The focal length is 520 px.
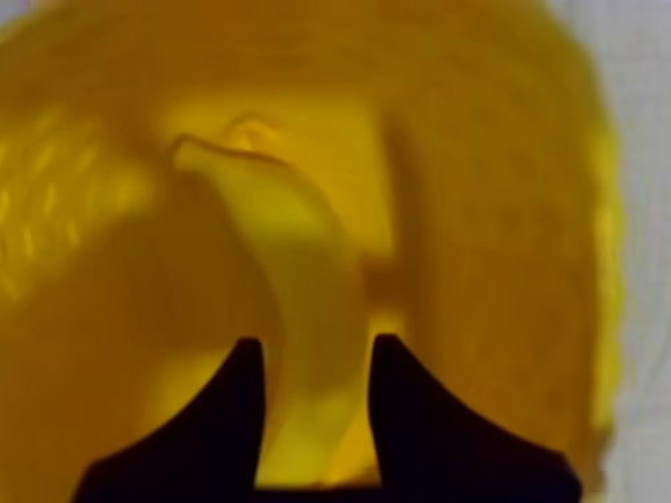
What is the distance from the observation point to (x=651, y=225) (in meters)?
0.209

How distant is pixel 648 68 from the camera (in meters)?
0.196

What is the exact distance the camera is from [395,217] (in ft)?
0.674

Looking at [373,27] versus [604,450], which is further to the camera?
[604,450]

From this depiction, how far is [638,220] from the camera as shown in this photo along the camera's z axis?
0.209 m

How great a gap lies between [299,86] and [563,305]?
146 millimetres

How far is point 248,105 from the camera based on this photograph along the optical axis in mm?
206

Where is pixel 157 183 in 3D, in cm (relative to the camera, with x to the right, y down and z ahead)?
(-7.2, -2.8, 20.0)

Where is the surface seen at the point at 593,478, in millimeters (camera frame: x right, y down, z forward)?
(138, 119, 230)

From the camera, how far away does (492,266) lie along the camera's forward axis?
205 mm

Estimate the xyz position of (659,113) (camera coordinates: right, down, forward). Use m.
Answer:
(0.151, -0.064, 0.199)

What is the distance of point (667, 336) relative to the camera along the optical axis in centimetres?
21.7

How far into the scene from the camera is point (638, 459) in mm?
228

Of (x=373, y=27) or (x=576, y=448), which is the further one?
(x=576, y=448)

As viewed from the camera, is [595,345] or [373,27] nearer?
[373,27]

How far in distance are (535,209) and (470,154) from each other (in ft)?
0.119

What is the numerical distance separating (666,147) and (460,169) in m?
0.105

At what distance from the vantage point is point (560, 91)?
201 millimetres

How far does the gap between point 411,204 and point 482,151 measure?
0.037m

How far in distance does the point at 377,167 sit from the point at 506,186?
0.055 meters
